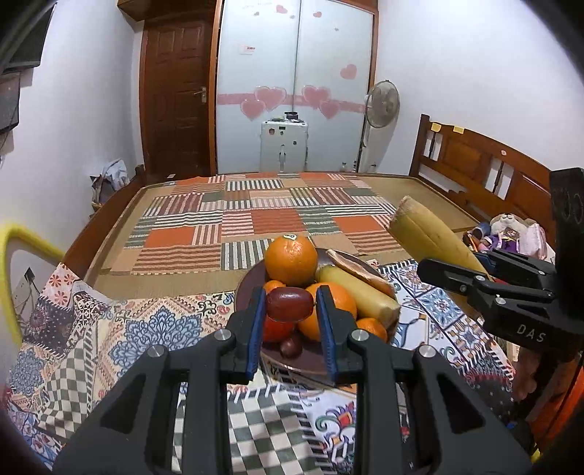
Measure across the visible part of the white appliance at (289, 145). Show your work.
True size ≈ 35.8 cm
Edges: (260, 145), (307, 146)
Size in pixels = √((307 - 260)² + (146 - 145)²) = 47 px
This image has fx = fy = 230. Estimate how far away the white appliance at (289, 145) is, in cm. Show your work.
Distance from the camera = focal length × true size / size in pixels = 230 × 35.8 / 47 = 175.2 cm
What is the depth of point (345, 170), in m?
2.257
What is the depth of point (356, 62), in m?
1.652
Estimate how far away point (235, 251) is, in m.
0.656
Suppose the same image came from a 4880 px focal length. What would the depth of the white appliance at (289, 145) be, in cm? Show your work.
Distance from the camera = focal length × true size / size in pixels = 4880 × 35.8 / 47 = 3717.1 cm
